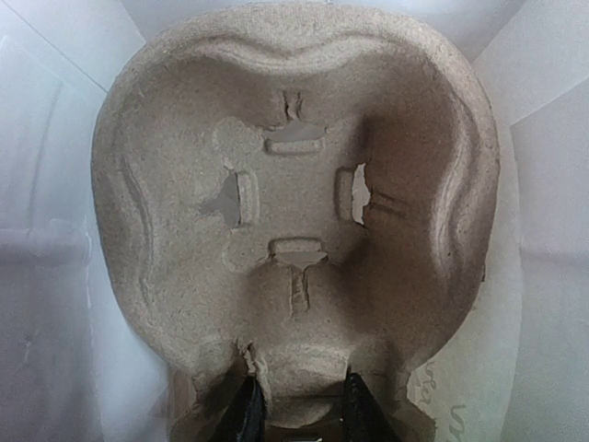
In this picture, how far from the camera is the spot at (x=270, y=72), in cm? Round it. Number only.
Answer: 6
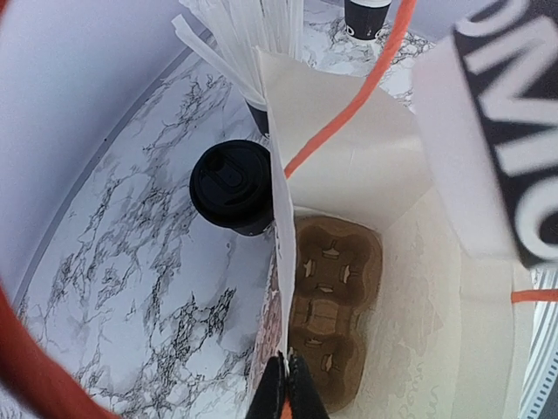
In this picture, how far from the camera is the spot at (x=153, y=277), in cm? Round it. Number only.
Answer: 37
